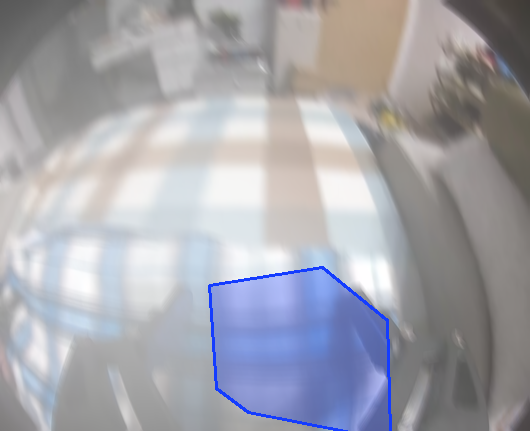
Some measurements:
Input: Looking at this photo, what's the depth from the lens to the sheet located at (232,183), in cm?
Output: 18.7 cm
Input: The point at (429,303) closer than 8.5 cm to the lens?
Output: No
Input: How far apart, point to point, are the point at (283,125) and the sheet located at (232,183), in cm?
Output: 13.0 cm
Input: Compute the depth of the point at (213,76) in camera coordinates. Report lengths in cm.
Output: 87.3 cm
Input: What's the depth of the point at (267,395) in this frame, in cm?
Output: 9.4 cm
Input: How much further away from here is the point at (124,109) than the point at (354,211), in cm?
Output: 93.4 cm
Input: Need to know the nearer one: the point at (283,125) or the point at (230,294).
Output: The point at (230,294)
